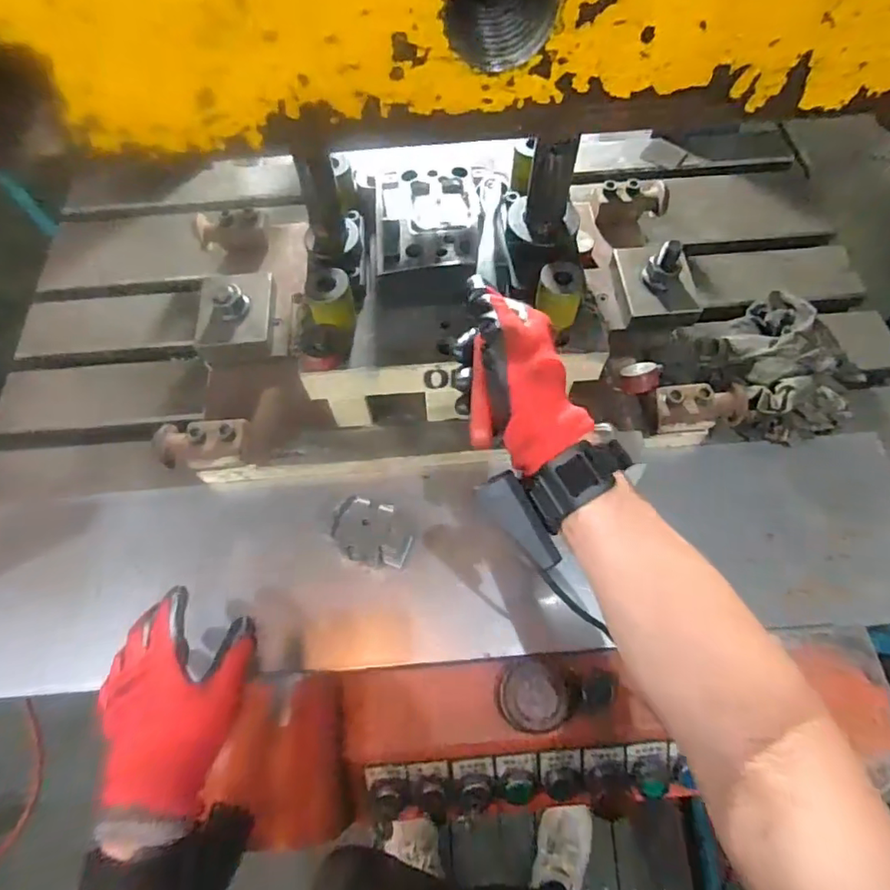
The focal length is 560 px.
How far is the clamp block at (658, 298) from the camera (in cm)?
63.3
